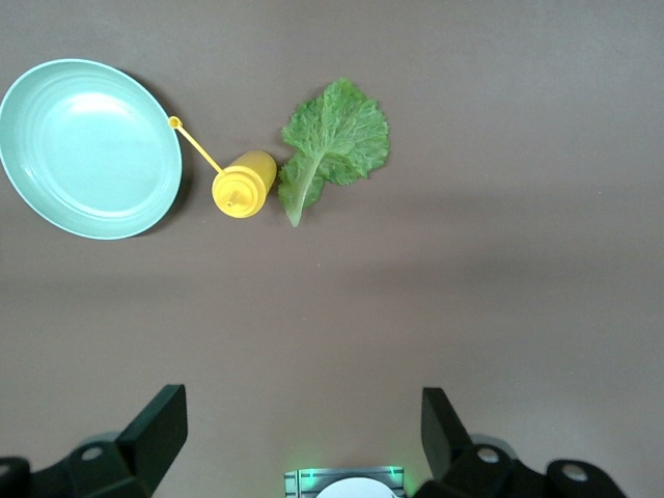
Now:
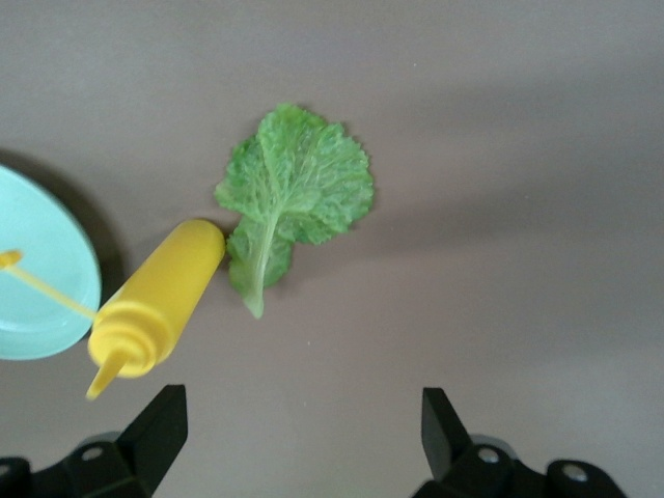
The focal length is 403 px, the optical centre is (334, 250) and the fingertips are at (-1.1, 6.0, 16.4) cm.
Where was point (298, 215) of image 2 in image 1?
[334, 158]
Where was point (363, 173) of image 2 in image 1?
[384, 137]
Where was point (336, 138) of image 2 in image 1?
[371, 109]
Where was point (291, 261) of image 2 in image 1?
[320, 195]
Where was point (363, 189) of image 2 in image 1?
[382, 148]
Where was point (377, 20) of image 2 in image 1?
[410, 40]
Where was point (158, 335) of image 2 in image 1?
[260, 190]
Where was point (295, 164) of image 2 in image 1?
[340, 122]
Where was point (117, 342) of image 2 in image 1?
[237, 186]
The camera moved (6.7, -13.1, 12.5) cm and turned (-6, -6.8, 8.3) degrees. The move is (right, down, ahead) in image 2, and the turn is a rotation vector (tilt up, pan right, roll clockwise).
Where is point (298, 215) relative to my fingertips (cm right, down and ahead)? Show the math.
In image 1: (334, 158)
Lens distortion: small
Without the rotation = (334, 158) rotated by (6, 6.8, -8.3) degrees = (366, 109)
Parallax in y = 109 − 215 = -106 px
Pixels from centre = 109 − 250 = -141 px
Depth = (focal length × move down − pixels from centre × move ahead) / parallax = (403 × (-13.1) − (-141) × 12.5) / (-106) = (-5279.3 − (-1762.5)) / (-106) = -3516.8 / (-106) = 33.2 cm
Right of the camera = (x − centre x) × depth / focal length = (298 − 334) × 33.2 / 403 = -3.0 cm
Down from the camera = (y − centre y) × depth / focal length = (215 − 250) × 33.2 / 403 = -2.9 cm
Offset = (right, down, depth) − fingertips = (-3.0, -2.9, 33.2) − (-1.1, 6.0, 16.4) = (-1.9, -8.9, 16.8) cm
Between the fingers? no
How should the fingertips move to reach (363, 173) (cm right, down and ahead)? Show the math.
In image 1: (384, 137)
Lens distortion: small
Without the rotation = (384, 137) rotated by (6, 6.8, -8.3) degrees = (415, 77)
Parallax in y = 77 − 173 = -96 px
Pixels from centre = 77 − 250 = -173 px
Depth = (focal length × move down − pixels from centre × move ahead) / parallax = (403 × (-13.1) − (-173) × 12.5) / (-96) = (-5279.3 − (-2162.5)) / (-96) = -3116.8 / (-96) = 32.5 cm
Right of the camera = (x − centre x) × depth / focal length = (363 − 334) × 32.5 / 403 = 2.3 cm
Down from the camera = (y − centre y) × depth / focal length = (173 − 250) × 32.5 / 403 = -6.2 cm
Offset = (right, down, depth) − fingertips = (2.3, -6.2, 32.5) − (-1.1, 6.0, 16.4) = (3.4, -12.2, 16.1) cm
Between the fingers? no
